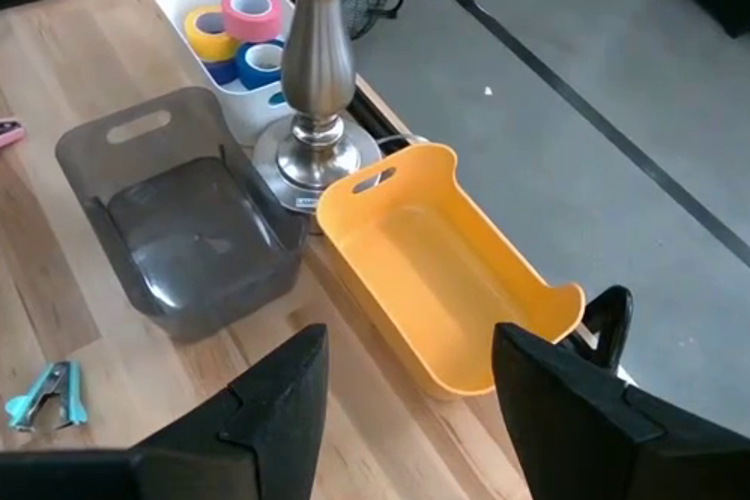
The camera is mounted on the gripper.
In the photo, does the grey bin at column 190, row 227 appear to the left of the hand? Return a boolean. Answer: true
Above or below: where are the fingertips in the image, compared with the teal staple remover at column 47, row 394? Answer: above
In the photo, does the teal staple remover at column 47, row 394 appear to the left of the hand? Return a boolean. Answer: true
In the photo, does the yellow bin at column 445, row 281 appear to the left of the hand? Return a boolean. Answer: false
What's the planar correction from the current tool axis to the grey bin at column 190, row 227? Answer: 18.3 cm left; 7.8 cm down
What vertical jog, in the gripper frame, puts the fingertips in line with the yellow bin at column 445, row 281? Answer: 12.4 cm down
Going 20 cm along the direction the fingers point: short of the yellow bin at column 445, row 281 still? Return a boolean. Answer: true
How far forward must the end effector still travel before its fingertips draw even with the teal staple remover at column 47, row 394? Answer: ~20.7 cm
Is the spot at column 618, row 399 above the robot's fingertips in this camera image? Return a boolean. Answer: false
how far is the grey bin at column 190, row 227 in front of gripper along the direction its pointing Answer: ~34.3 cm
